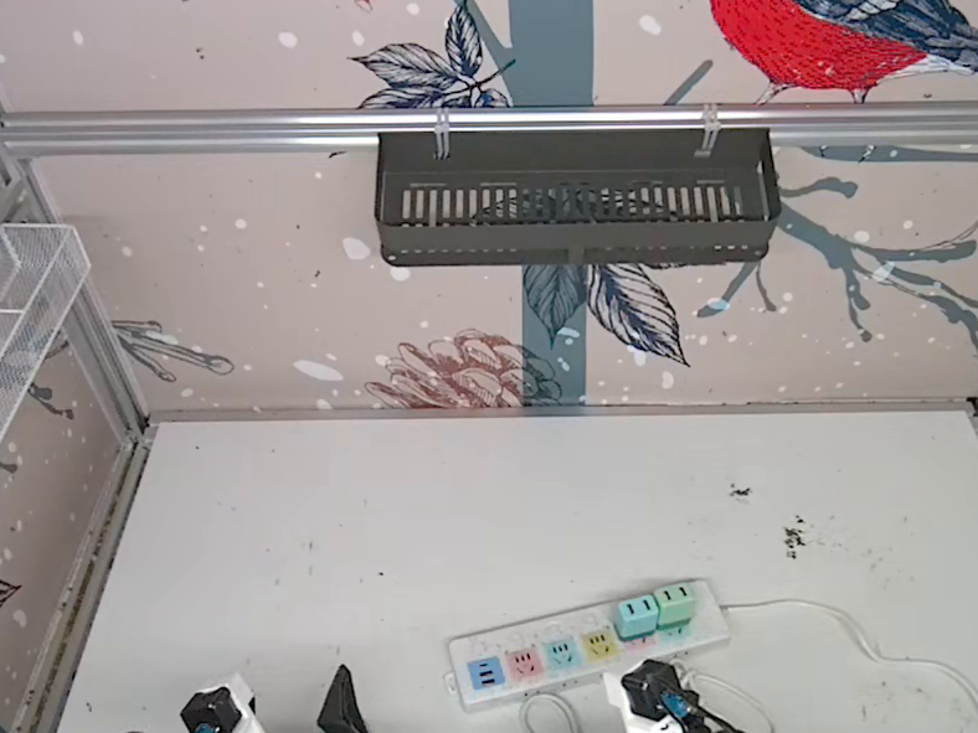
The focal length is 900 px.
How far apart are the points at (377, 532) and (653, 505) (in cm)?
34.9
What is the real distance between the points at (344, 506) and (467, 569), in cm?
19.1
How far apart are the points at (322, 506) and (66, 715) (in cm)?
36.8
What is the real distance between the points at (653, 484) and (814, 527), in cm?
20.4
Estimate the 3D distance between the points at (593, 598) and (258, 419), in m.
0.556
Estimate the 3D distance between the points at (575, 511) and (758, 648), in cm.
27.9
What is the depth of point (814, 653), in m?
0.996
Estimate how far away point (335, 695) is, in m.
0.749
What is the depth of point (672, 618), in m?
0.967
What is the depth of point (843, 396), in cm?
126.8
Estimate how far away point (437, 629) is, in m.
0.996
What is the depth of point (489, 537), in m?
1.098
